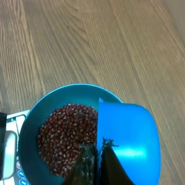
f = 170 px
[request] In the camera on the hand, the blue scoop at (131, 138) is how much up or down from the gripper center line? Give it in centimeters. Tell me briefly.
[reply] Looks like 0.4 centimeters up.
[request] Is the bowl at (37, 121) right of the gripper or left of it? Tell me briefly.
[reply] Left, I think.
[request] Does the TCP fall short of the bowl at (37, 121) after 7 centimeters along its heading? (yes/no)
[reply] yes
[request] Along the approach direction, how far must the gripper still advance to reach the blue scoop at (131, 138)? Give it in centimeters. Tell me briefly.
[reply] 0.7 centimeters more.
